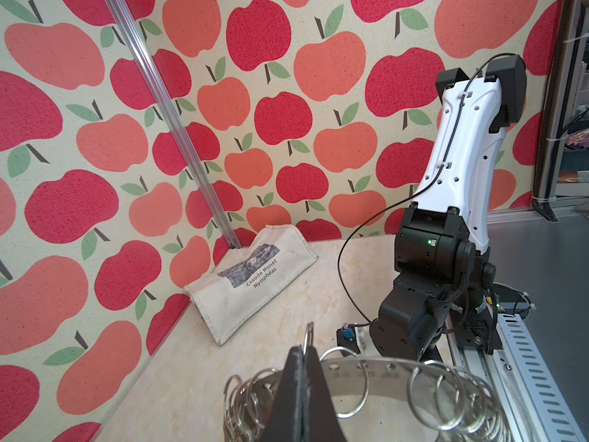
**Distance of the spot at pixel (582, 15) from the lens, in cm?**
About 45.1 cm.

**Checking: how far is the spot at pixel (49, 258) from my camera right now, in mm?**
About 544 mm.

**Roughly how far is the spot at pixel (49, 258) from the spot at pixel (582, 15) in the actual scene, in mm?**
About 1164 mm.

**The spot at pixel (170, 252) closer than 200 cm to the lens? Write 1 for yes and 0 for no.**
1

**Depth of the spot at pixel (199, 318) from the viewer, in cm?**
About 73.7 cm.

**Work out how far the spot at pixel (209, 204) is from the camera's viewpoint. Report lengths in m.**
About 0.970 m.

